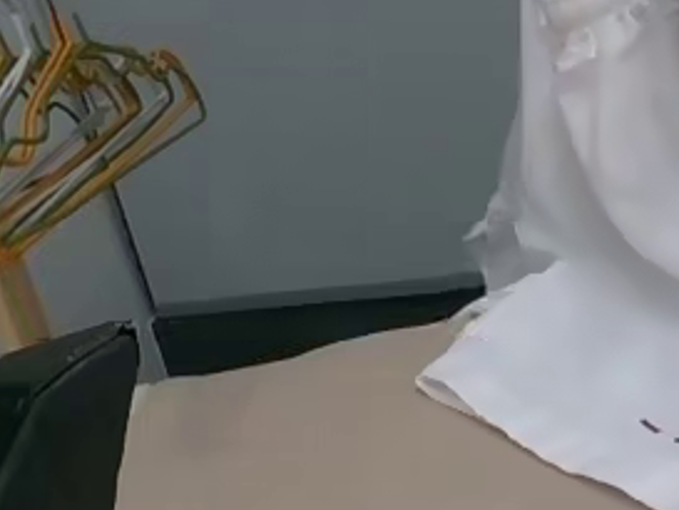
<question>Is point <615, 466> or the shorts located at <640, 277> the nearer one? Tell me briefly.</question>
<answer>Closer: point <615, 466></answer>
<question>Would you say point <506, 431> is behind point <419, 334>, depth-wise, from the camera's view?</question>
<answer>No.</answer>
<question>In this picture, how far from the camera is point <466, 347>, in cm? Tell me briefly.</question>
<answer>Maybe 59.6 centimetres.</answer>
